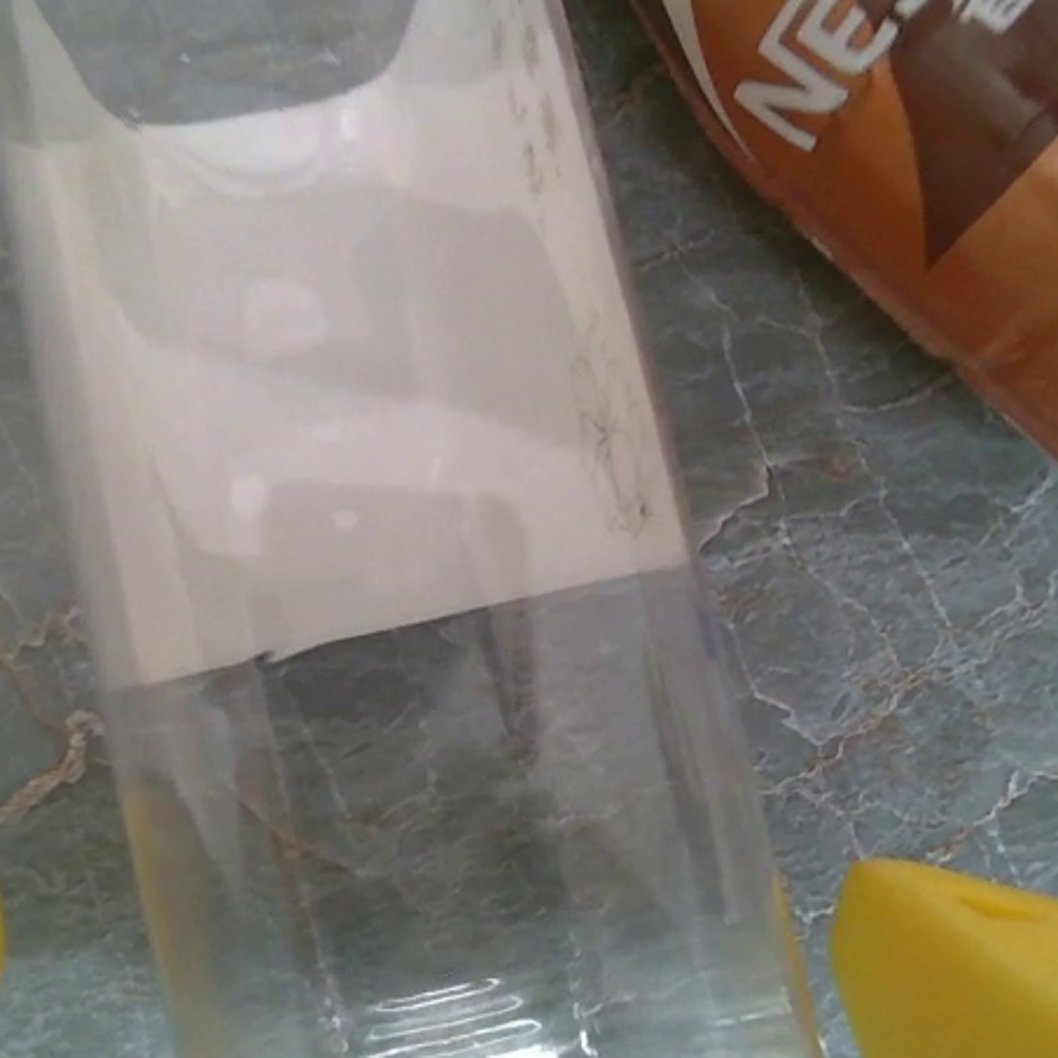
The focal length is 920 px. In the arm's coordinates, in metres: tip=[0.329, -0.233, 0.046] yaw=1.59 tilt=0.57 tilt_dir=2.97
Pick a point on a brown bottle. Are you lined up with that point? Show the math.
Brown bottle: at (972, 211)
Going straight down, the gripper lands at: (390, 846)
Error right in the image: about 0.059 m
Error up in the image: about 0.071 m
Image right, in the arm's axes = (cos(yaw), sin(yaw)) = (cos(1.59), sin(1.59)) = (-0.019, 1.000)
Image up, in the arm's axes = (-sin(yaw), cos(yaw)) = (-1.000, -0.019)
Move = error right * image right + error up * image up = 0.059 * (-0.019, 1.000) + 0.071 * (-1.000, -0.019) = (-0.072, 0.058) m
Goal = tip + move = (0.329, -0.233) + (-0.072, 0.058) = (0.257, -0.175) m
Length of the move = sqrt((-0.072)^2 + 0.058^2) = 0.092 m
Lined up (within 0.02 m)? 0.092 >= 0.02, so no
